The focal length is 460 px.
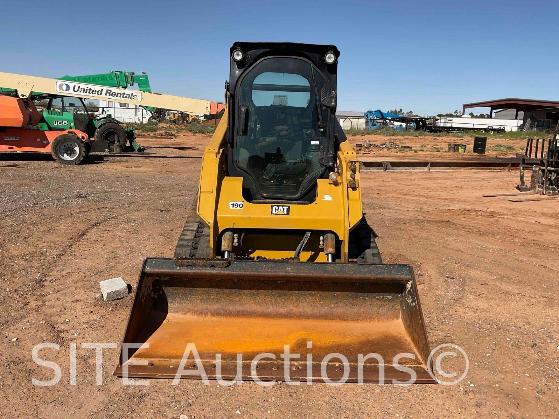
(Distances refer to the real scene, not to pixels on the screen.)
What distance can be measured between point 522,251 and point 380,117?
143ft

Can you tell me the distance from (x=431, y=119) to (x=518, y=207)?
38.5 metres

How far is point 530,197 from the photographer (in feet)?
39.5

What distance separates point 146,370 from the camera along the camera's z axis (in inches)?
133

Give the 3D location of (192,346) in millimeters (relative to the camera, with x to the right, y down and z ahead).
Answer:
(-703, 1099, 3662)

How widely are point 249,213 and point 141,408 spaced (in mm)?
2103

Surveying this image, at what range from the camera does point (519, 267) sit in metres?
6.36

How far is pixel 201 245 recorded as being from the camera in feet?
17.1

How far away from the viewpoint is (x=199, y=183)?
185 inches

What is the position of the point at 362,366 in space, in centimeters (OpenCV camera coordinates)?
(63, 120, 349)

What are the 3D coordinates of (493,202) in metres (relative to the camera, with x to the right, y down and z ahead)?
(5.27, -0.17, 11.20)

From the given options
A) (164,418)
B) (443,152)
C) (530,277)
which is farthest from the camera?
(443,152)

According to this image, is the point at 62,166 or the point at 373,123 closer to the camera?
the point at 62,166

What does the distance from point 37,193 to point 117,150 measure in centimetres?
927

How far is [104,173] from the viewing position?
46.0ft

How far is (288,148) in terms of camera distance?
17.0 ft

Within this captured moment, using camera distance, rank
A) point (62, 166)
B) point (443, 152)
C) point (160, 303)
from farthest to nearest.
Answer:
point (443, 152) → point (62, 166) → point (160, 303)

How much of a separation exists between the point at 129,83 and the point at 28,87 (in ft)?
15.1

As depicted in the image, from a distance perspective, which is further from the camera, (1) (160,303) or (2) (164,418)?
(1) (160,303)

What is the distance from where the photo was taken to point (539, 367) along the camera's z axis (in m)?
3.84

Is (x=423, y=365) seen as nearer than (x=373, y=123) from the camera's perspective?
Yes

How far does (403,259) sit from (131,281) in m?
3.68

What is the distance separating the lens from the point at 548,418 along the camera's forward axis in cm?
320
